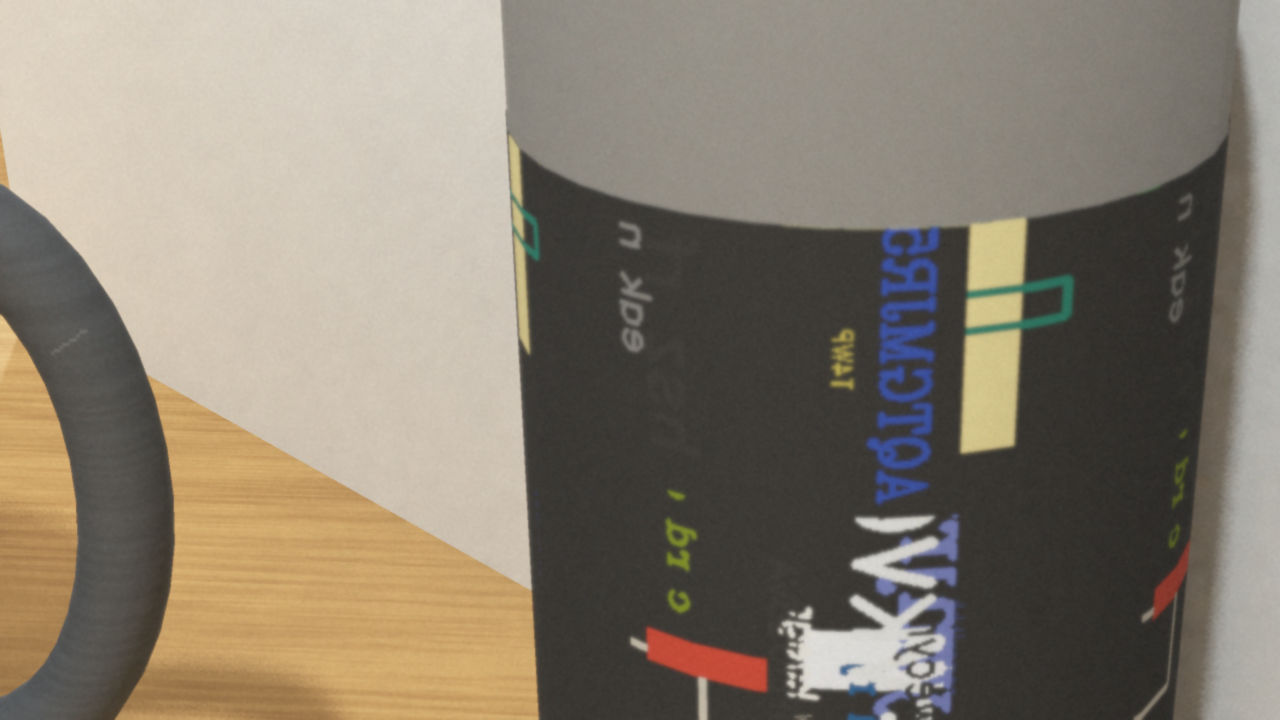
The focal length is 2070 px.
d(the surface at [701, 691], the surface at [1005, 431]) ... 4 cm
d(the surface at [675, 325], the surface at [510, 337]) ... 13 cm
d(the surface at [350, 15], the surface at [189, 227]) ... 7 cm
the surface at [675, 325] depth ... 16 cm
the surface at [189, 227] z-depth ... 35 cm
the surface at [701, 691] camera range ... 18 cm
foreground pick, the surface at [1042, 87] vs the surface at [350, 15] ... the surface at [1042, 87]
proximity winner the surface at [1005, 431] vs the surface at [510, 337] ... the surface at [1005, 431]
